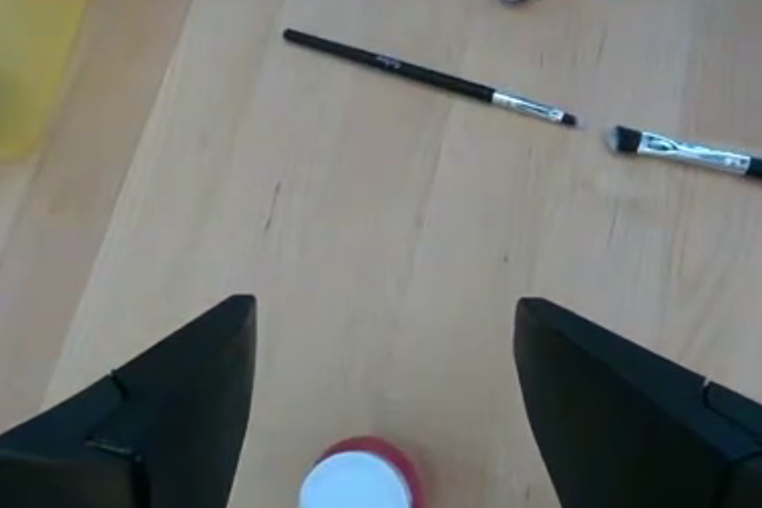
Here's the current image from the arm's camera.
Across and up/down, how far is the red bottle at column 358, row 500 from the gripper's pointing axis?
left by 2 mm / down by 62 mm

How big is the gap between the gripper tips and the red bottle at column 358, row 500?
around 67 mm

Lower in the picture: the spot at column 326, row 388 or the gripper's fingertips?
the spot at column 326, row 388

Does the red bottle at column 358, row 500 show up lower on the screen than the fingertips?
yes

